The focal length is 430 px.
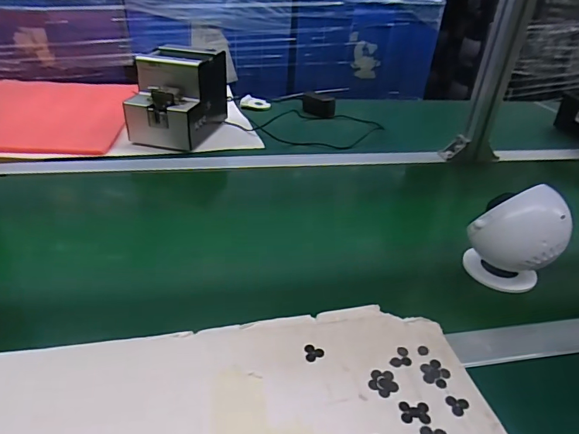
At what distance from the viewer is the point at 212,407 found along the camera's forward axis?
0.358 m

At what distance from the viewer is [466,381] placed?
394 millimetres

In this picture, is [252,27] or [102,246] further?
[102,246]

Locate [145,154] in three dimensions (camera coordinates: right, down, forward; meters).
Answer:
(-0.265, -0.116, 0.789)

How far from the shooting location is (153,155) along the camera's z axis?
792 mm

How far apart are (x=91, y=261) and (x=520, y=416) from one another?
1.176 meters

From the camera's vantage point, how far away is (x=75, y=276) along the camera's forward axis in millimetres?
1260

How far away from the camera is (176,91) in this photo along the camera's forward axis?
75.8 cm

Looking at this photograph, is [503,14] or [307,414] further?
[503,14]

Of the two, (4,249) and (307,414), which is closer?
(307,414)

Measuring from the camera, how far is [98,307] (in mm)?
1294

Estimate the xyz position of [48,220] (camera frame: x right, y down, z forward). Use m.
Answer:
(-0.674, 0.011, 1.200)

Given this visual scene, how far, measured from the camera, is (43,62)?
1.023 m

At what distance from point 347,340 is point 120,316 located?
107.2 centimetres

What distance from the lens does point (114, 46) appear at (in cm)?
103.9

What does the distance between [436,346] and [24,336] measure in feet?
4.085

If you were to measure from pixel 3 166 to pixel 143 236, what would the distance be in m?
0.583

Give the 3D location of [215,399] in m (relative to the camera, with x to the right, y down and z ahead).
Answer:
(-0.063, 0.155, 0.364)

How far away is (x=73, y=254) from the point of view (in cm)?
124.5

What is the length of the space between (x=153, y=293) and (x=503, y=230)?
1.087 m

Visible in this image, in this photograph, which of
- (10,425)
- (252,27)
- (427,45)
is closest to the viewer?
(10,425)

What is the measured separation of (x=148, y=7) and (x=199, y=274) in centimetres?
74.1

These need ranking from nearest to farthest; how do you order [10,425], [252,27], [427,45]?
[10,425]
[252,27]
[427,45]
